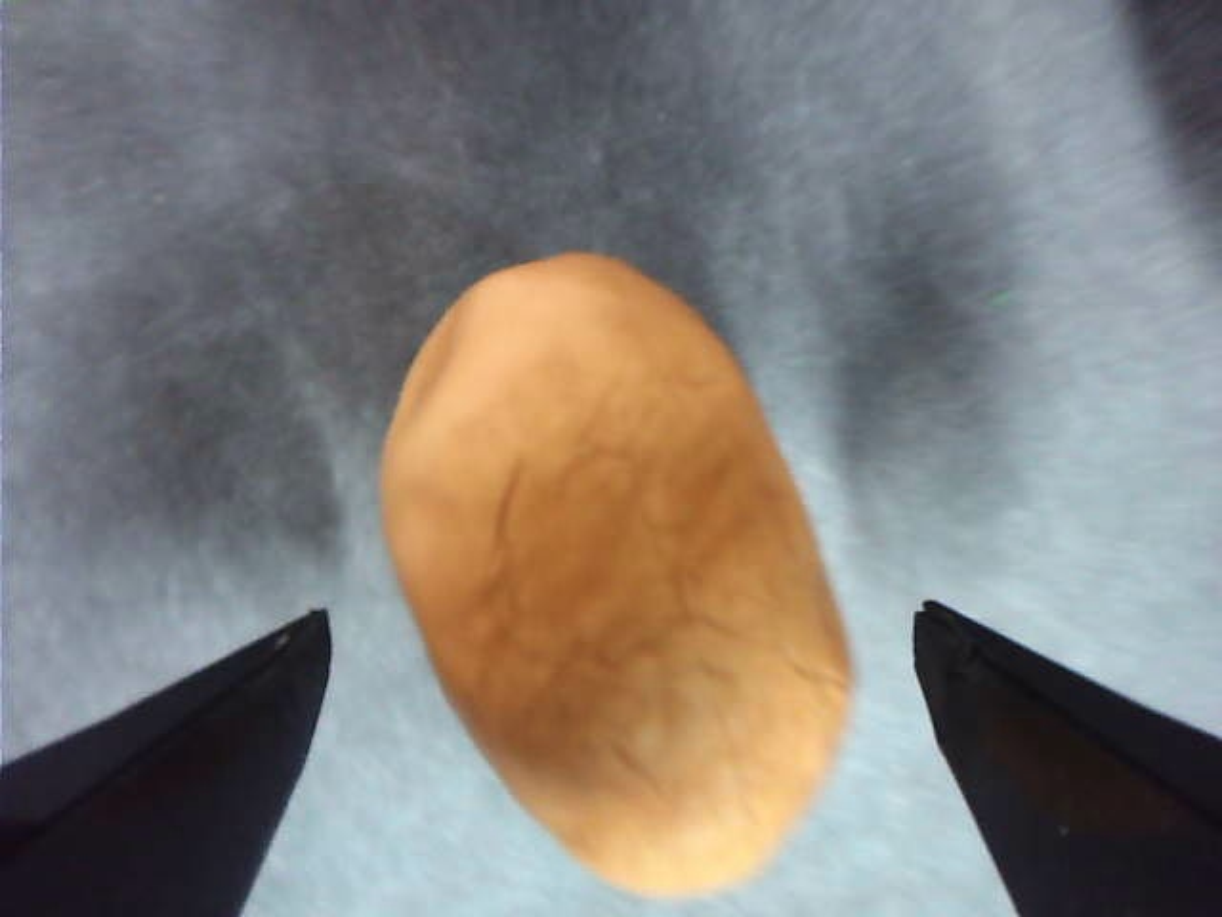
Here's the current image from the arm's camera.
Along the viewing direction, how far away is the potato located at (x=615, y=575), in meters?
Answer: Approximately 0.110 meters
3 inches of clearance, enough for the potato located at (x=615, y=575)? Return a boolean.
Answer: True
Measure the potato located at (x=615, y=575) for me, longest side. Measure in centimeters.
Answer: Approximately 9.1 centimeters
